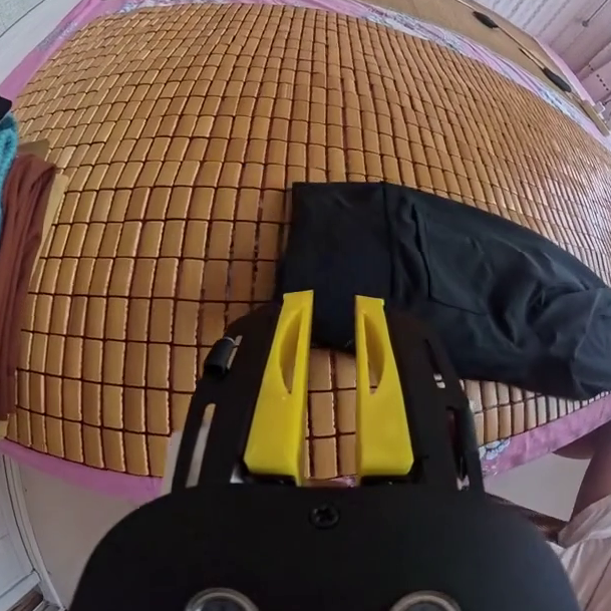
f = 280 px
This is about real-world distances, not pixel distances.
* **pixel (459, 204) to pixel (521, 437) straight line:** 30.2 centimetres
* **tape measure in frame:** N
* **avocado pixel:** Not visible
* **the tan bamboo-tile mat at (182, 133) z-depth:** 28.5 centimetres
